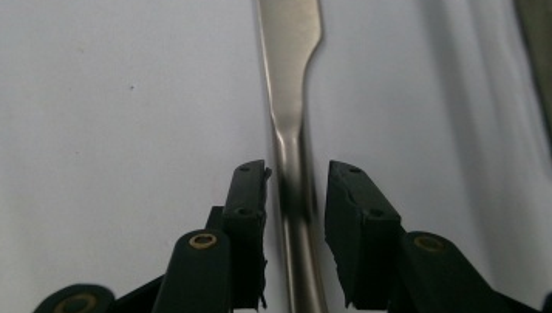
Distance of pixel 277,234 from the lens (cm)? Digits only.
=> 11
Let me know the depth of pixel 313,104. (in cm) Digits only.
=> 12
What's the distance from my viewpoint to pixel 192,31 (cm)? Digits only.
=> 11
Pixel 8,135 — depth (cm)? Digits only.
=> 11
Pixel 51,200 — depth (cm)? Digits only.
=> 11
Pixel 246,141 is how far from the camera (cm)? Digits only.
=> 11
